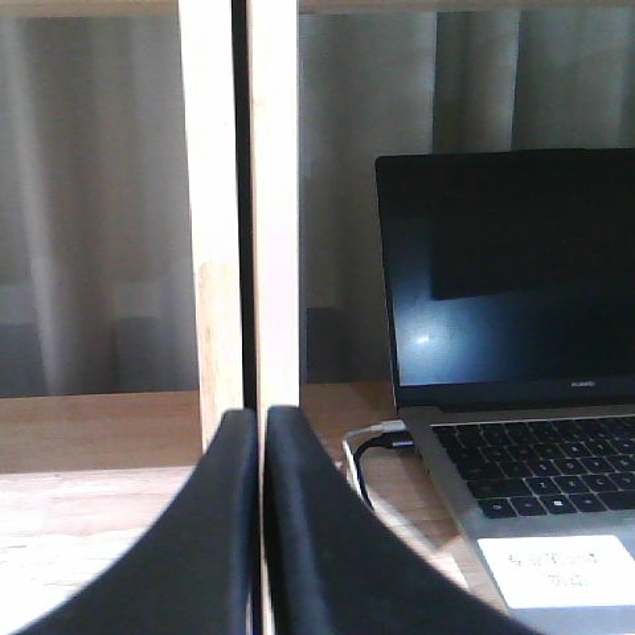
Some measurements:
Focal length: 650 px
Stitching this image onto the right end of a panorama, would the paper near (x=568, y=569) sit nearer the stitch line than the far edge?
Answer: No
Is the paper near (x=568, y=569) more or less of a hazard to an arm working on the right side of the view than to one on the left?
Answer: More
